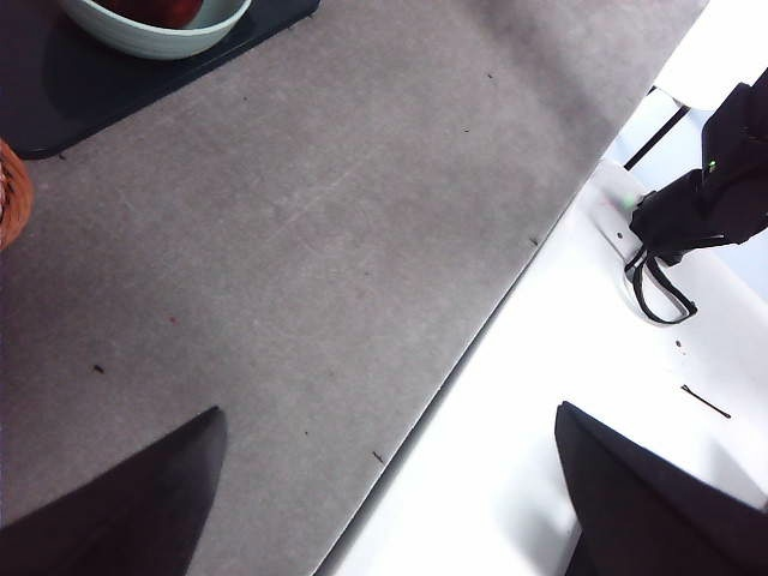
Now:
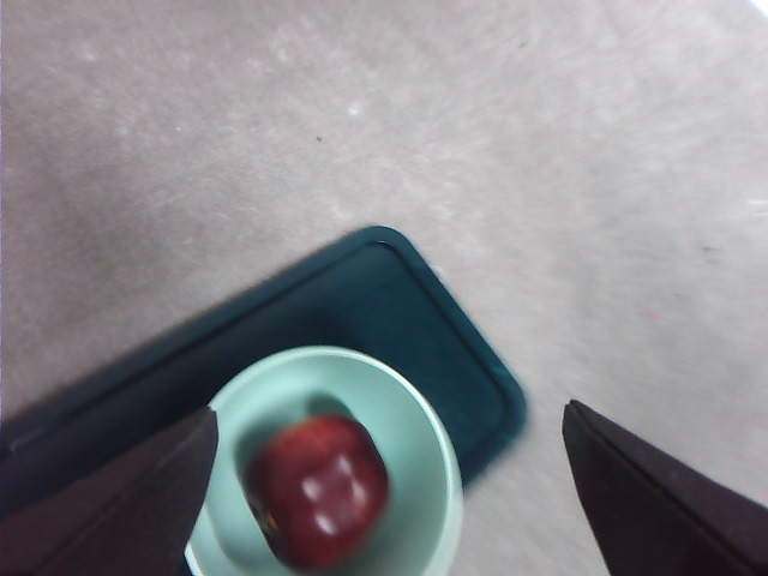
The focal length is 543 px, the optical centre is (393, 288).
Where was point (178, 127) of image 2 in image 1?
out of view
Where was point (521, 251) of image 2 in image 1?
out of view
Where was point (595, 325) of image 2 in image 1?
out of view
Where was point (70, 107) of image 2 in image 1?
out of view
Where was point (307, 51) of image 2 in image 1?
out of view
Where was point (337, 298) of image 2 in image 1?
out of view
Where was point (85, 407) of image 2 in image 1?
out of view
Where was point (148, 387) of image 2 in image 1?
out of view
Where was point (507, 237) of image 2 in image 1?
out of view
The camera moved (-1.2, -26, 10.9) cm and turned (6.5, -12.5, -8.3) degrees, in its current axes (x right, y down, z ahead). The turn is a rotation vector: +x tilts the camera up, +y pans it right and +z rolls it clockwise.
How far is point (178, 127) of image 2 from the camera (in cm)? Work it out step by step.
In image 1: out of view, so can't triangulate
Estimated depth ≈ 35.4 cm
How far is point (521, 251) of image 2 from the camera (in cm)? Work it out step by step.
In image 1: out of view, so can't triangulate
Estimated depth ≈ 39.7 cm
